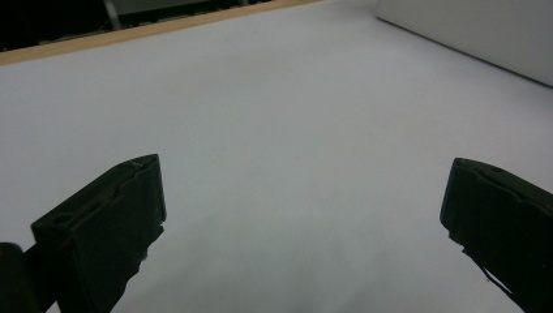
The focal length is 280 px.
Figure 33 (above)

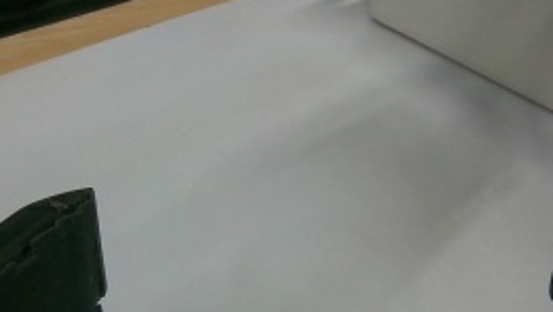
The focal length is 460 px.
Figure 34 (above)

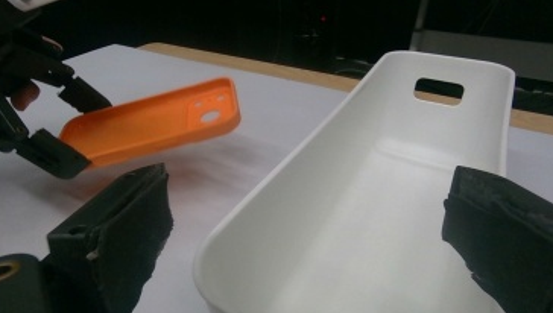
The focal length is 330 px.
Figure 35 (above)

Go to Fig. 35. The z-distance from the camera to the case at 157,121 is 11.0 inches.
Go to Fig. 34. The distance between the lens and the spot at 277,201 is 10.5 inches.
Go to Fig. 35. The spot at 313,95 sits 17.6 inches from the camera.
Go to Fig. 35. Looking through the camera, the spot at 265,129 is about 14.8 inches away.
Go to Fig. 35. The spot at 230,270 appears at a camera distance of 5.6 inches.
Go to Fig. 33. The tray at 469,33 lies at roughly 13.4 inches from the camera.
